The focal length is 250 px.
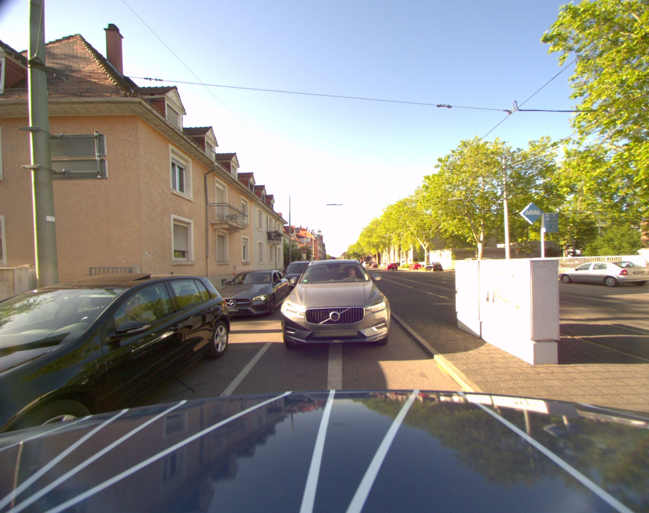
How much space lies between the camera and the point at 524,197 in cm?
2702

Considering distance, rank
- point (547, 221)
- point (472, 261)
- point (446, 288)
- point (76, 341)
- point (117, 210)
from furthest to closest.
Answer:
point (472, 261) → point (547, 221) → point (446, 288) → point (117, 210) → point (76, 341)

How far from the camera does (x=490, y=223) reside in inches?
1248

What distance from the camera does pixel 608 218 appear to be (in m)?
36.6

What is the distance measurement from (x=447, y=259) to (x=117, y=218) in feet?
152

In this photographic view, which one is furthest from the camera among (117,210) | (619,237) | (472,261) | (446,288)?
(472,261)

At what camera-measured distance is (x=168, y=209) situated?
37.0 ft

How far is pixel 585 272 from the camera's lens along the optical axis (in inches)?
571

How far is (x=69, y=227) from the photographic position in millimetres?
9585

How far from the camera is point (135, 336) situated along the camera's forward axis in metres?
2.83

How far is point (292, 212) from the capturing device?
125ft

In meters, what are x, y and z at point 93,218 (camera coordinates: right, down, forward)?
(-8.54, -1.39, 9.58)

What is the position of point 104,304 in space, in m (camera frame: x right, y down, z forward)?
(-2.35, 0.52, 2.73)

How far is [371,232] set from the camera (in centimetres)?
7573

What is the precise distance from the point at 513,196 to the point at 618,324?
26.2 m

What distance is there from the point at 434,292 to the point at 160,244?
12.6m

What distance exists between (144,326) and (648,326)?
9500mm

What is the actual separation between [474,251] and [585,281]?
30.1 meters

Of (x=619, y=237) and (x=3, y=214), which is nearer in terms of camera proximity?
(x=3, y=214)

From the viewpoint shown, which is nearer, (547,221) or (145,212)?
(145,212)

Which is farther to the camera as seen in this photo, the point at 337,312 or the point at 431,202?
the point at 431,202

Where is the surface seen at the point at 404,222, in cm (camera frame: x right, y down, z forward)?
(1557, -654, 4761)

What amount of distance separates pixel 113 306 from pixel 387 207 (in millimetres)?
64053
